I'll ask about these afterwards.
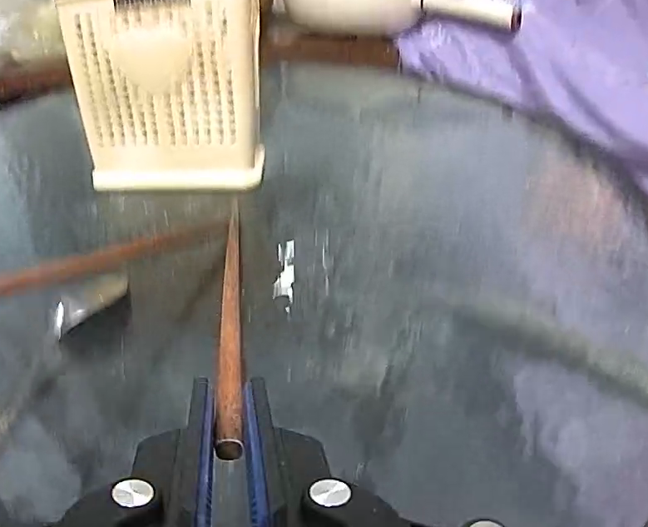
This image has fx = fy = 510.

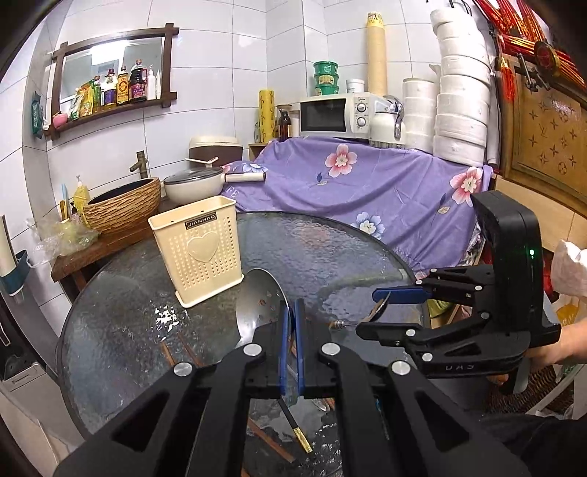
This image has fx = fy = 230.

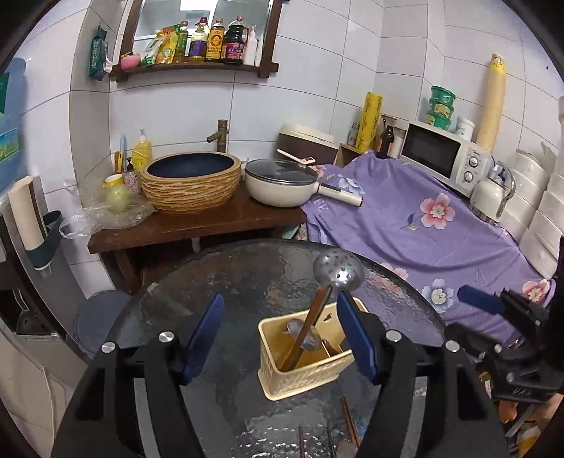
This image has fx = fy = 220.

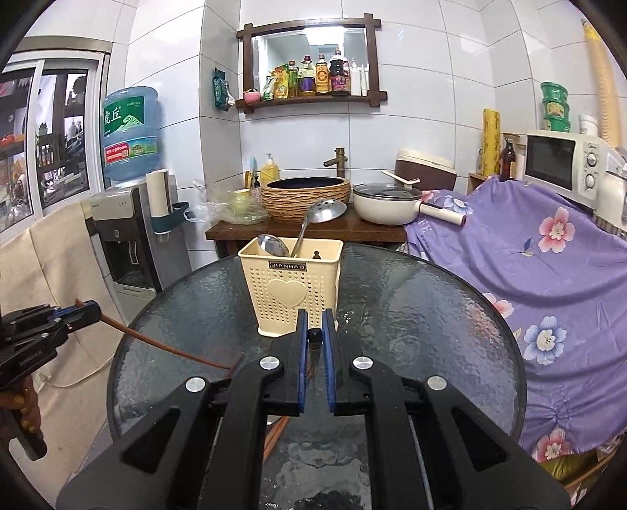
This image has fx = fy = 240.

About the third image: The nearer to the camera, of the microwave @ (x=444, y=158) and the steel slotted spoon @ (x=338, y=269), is the steel slotted spoon.
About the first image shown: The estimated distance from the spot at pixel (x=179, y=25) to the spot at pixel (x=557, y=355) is 301mm.
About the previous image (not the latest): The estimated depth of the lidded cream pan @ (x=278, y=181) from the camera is 723mm.
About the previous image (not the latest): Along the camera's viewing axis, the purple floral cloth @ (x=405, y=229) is 802mm out.
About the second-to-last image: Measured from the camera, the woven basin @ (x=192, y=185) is 601mm away.
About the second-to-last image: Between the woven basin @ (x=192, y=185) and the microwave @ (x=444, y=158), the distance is 1065mm.
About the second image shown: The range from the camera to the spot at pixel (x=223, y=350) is 284mm.
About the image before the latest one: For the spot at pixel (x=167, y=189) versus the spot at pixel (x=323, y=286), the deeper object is the spot at pixel (x=167, y=189).
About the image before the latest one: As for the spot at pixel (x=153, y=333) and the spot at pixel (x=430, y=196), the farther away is the spot at pixel (x=430, y=196).
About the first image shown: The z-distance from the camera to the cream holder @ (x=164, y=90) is 331mm.
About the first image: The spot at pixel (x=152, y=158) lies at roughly 365mm from the camera.
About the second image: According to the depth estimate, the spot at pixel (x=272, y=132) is 1301mm from the camera.
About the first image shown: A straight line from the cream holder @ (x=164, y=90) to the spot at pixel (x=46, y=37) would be 717mm long.
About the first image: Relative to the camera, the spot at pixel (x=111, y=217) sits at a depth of 338mm.
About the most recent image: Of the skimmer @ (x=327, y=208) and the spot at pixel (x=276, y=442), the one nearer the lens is the spot at pixel (x=276, y=442).
